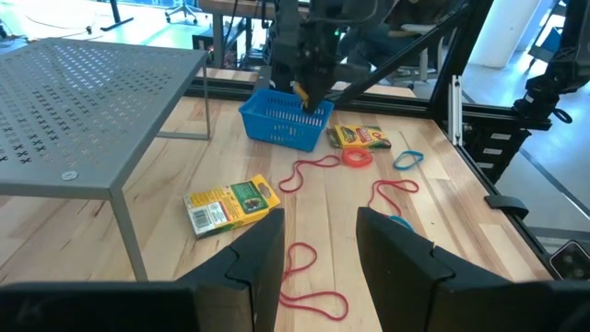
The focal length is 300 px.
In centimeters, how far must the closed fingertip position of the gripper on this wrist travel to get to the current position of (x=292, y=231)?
28.3

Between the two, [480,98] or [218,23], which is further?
[480,98]

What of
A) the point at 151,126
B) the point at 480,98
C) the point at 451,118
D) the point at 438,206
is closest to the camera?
the point at 151,126

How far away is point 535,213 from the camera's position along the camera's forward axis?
5.873ft

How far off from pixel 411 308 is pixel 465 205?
1.496 ft

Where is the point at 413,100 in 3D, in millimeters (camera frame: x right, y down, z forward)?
(285, -168, 729)

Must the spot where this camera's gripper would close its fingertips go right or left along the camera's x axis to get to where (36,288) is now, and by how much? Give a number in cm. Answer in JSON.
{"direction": "left", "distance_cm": 4.0}

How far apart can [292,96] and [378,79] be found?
200mm

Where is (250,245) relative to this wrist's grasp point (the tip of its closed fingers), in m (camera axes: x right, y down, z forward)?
(-0.022, 0.000, -0.036)

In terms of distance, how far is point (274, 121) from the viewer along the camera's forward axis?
0.51m

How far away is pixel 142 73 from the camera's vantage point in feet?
1.17

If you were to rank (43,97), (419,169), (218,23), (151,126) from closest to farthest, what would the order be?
(151,126), (43,97), (419,169), (218,23)

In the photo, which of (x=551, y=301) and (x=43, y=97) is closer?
(x=551, y=301)

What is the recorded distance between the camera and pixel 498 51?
3600mm

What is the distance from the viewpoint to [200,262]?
335 mm

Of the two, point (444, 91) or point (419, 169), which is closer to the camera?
point (419, 169)

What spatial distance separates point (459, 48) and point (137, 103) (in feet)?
1.99

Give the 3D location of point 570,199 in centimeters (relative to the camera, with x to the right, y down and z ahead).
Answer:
(178.8, 20.2, 193.2)

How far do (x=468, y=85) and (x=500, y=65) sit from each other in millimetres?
891

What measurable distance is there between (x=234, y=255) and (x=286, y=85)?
0.61m

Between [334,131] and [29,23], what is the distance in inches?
170.04

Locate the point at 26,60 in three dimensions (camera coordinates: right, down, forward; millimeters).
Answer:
(-328, -131, 359)

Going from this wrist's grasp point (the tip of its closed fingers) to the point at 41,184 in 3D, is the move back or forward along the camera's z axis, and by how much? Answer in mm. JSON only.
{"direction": "forward", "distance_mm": 85}

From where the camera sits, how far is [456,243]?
394 millimetres

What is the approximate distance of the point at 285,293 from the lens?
12.40 inches

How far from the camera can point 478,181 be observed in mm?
517

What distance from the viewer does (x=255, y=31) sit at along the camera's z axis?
2821 millimetres
